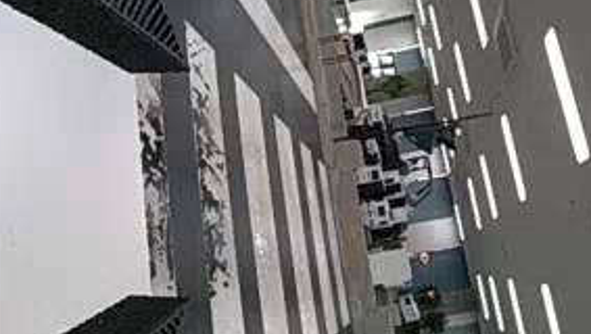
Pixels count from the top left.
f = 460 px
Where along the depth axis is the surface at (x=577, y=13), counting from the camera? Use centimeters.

Approximately 342.1 centimeters.

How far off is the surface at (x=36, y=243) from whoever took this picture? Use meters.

Approximately 0.473 meters.

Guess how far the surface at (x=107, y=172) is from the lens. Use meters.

Approximately 0.600 meters.

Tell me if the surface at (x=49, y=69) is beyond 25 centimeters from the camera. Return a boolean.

True

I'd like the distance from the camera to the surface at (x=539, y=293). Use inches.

Approximately 233.1 inches.

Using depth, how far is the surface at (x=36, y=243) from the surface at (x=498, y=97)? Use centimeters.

Approximately 677.3 centimeters.

